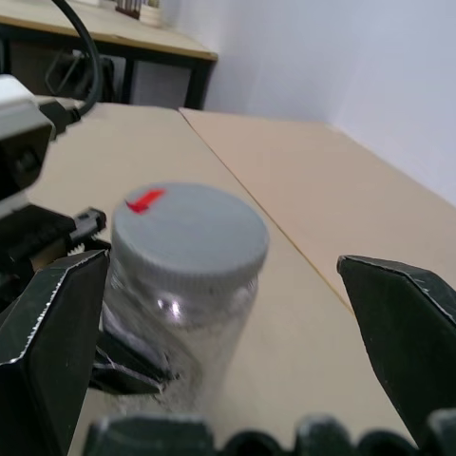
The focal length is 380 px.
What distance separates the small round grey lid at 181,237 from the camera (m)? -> Depth: 0.114 meters.
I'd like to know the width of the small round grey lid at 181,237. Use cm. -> Looks like 4.8 centimeters.
